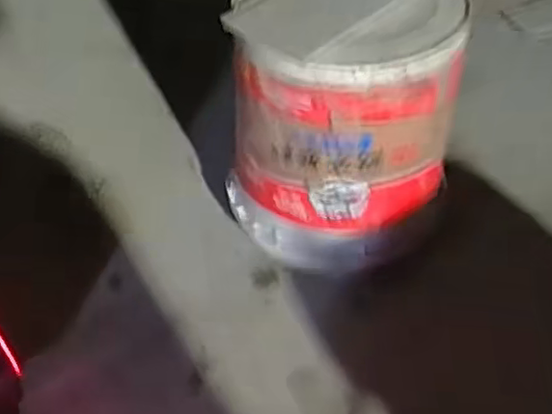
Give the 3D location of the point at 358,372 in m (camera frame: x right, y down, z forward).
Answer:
(0.106, 0.218, 0.839)

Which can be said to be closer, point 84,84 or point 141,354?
point 141,354

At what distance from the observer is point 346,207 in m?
0.808

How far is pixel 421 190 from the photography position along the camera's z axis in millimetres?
851

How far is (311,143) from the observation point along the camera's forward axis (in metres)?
0.755

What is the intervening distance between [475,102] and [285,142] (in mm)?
990

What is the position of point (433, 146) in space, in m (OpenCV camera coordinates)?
(0.197, -0.077, 0.819)

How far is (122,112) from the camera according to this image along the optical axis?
114.0 centimetres

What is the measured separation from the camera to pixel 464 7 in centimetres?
75.5

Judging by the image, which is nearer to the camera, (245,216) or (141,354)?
(141,354)

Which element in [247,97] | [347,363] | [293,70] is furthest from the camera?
[347,363]

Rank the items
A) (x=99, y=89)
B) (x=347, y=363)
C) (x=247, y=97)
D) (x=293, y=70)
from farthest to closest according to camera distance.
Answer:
(x=99, y=89) → (x=347, y=363) → (x=247, y=97) → (x=293, y=70)

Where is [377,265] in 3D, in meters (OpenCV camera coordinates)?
(0.128, 0.076, 0.825)

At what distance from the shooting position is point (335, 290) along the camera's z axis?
860 millimetres

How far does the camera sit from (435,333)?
0.761 metres

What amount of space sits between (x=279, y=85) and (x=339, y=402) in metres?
0.390

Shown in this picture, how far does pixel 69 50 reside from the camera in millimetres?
1194

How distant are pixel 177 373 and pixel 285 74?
0.387 m

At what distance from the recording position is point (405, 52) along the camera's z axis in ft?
2.217

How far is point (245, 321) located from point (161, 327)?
0.372 ft

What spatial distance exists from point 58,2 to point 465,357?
1.010m

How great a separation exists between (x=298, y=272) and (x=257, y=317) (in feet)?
0.325

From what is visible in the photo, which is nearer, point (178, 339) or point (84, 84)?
point (178, 339)
